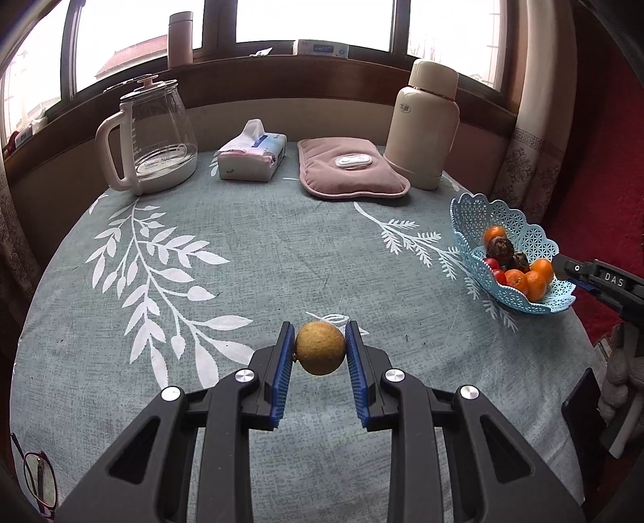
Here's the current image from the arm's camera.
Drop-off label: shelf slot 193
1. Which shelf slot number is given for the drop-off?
Slot 193
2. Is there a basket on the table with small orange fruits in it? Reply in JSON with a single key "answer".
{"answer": "yes"}
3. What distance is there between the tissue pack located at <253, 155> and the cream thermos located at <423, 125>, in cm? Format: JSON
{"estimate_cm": 29.1}
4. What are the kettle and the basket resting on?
A table with a grey-green leaf-patterned cloth
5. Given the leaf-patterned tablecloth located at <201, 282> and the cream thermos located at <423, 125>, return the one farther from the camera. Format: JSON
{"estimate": "cream thermos"}
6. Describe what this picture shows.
A black two-jawed gripper holds a round brownish object over a cloth-covered table with a kettle, a tissue pack, a pink cushioned item, a large cream bottle and a blue basket of fruit by a window.
